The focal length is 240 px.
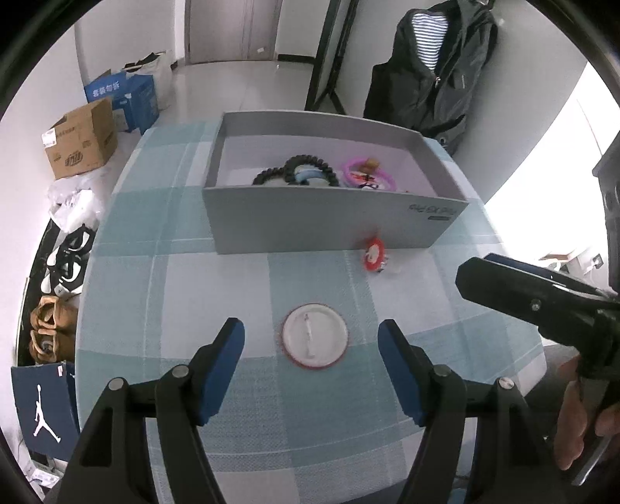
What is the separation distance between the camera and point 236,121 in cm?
16.1

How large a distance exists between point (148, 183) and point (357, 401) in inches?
9.77

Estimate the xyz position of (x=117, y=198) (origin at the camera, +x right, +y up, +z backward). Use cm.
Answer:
(-18.0, 6.2, -16.4)

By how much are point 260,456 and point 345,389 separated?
6.7 centimetres

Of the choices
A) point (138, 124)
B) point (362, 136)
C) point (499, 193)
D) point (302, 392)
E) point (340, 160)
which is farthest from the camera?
point (138, 124)

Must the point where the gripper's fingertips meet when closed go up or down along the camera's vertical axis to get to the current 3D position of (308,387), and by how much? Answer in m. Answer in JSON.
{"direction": "down", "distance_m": 0.038}

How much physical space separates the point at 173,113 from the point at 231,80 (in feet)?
1.881

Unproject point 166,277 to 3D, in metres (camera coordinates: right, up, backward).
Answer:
(-0.099, -0.009, -0.144)

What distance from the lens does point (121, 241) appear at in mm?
147

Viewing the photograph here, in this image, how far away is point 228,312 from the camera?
142 mm

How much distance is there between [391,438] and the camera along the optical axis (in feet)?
0.380

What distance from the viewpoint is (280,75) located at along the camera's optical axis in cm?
137.9

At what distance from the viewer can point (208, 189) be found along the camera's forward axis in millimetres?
108

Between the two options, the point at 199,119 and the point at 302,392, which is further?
the point at 199,119

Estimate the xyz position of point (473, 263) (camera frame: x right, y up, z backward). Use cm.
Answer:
(6.7, 0.0, -8.1)

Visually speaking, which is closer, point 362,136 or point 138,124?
point 362,136

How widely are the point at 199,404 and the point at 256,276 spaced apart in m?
0.104

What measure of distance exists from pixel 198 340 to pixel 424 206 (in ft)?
0.553

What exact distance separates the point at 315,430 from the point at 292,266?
0.359 ft

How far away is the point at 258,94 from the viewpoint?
113.9 cm

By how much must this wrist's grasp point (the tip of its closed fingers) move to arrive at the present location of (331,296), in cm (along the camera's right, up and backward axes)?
(1.5, 1.3, -3.0)

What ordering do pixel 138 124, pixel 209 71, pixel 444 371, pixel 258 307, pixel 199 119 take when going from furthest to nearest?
pixel 209 71
pixel 199 119
pixel 138 124
pixel 258 307
pixel 444 371

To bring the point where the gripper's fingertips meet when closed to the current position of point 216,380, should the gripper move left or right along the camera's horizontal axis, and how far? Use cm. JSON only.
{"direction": "left", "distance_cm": 3.4}

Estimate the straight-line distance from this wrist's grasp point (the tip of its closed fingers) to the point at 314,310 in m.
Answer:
0.021

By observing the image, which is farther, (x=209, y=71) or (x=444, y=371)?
(x=209, y=71)

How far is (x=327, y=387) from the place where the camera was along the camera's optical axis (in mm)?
129

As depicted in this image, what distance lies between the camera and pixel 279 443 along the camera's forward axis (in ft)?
0.352
